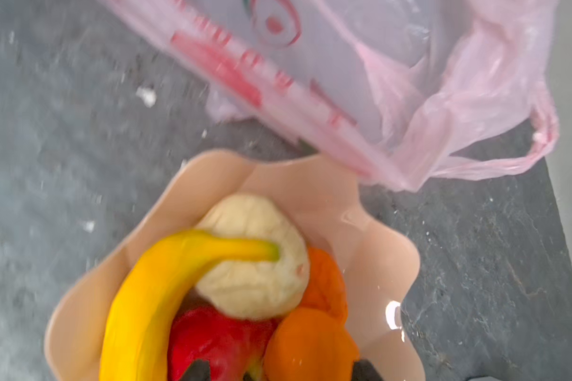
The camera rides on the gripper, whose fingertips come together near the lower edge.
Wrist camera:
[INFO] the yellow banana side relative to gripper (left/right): Left
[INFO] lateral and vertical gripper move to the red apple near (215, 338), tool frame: Left by 0.036 meters, down by 0.063 meters
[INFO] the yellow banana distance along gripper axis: 0.071 meters
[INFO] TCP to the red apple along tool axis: 0.065 meters
